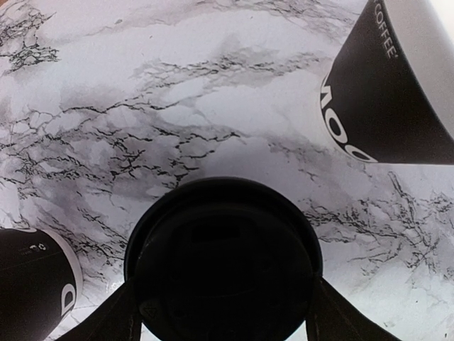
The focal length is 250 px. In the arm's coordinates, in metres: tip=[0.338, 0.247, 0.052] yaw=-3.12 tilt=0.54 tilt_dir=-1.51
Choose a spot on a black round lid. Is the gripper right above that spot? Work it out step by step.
Black round lid: pixel (223, 261)
Where the gripper would land: (223, 292)
Error right in the image: about 0.000 m
Error up in the image: about 0.016 m
Image right, in the arm's axes = (cos(yaw), sin(yaw)) = (cos(-3.12), sin(-3.12)) = (-1.000, -0.022)
Image up, in the arm's axes = (-sin(yaw), cos(yaw)) = (0.022, -1.000)
Move = error right * image right + error up * image up = 0.000 * (-1.000, -0.022) + 0.016 * (0.022, -1.000) = (0.000, -0.016) m
New position = tip + move = (0.338, 0.247) + (0.000, -0.016) = (0.338, 0.231) m
Length of the move = sqrt(0.000^2 + (-0.016)^2) = 0.016 m
Lined up (within 0.02 m)? 0.016 < 0.02, so yes
